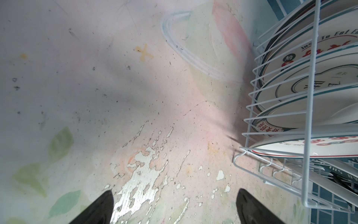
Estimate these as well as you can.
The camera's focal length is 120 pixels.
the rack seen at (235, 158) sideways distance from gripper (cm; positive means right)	13
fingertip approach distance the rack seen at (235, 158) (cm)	14
